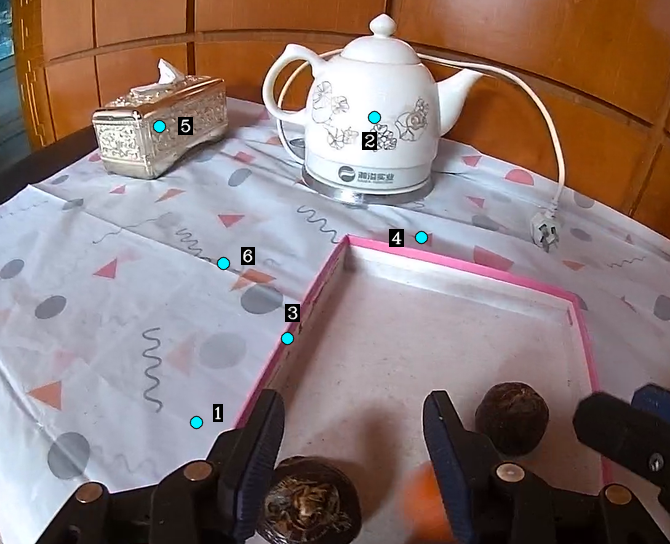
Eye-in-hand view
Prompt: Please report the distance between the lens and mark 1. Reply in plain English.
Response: About 18.4 cm.

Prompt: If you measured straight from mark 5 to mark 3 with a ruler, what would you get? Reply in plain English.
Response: It comes to 34.7 cm.

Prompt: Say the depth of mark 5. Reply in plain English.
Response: It's about 40.0 cm away.

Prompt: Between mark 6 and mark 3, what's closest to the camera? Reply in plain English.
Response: Looks like mark 3.

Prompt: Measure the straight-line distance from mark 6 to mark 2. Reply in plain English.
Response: Roughly 19.0 cm in a straight line.

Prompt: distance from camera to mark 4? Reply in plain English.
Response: About 33.4 cm from the camera.

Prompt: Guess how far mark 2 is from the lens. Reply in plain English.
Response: Roughly 33.1 cm from the viewpoint.

